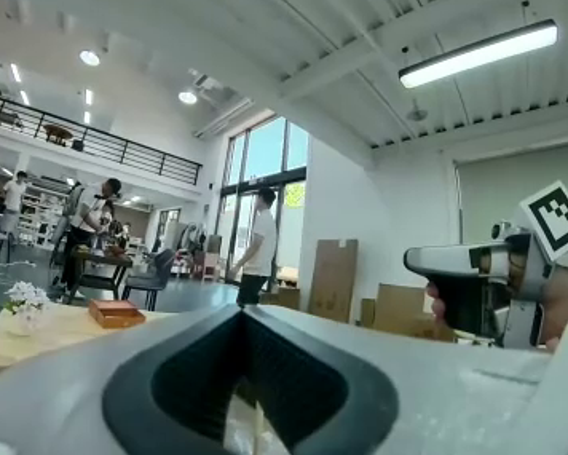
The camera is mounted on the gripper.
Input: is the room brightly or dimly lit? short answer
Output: brightly lit
Input: distance camera point (347, 308)
Output: 3.21 m
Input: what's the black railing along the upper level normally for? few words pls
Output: stopping people from falling off
Input: Compute the depth of the box at (114, 313) in camera coordinates.
Output: 1.07 m
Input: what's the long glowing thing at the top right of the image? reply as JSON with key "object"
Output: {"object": "ceiling light"}
